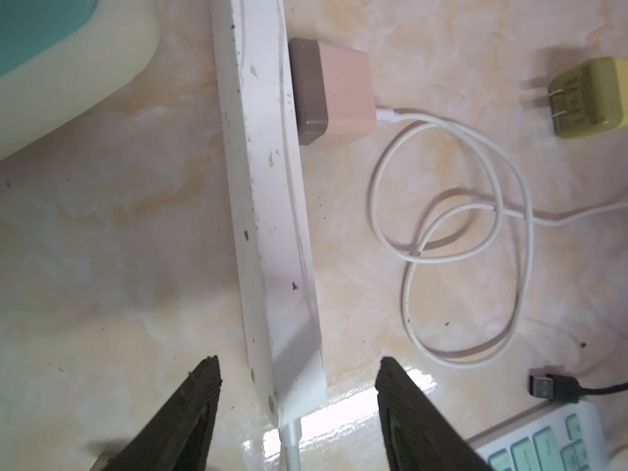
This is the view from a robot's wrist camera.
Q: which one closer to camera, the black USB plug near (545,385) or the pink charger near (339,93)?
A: the pink charger
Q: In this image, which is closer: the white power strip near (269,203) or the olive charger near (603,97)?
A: the white power strip
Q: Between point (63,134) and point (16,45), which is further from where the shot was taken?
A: point (63,134)
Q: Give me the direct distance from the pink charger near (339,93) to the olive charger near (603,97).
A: approx. 17.1 cm
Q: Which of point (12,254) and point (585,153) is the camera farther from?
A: point (585,153)
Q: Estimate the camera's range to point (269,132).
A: approx. 10.9 cm
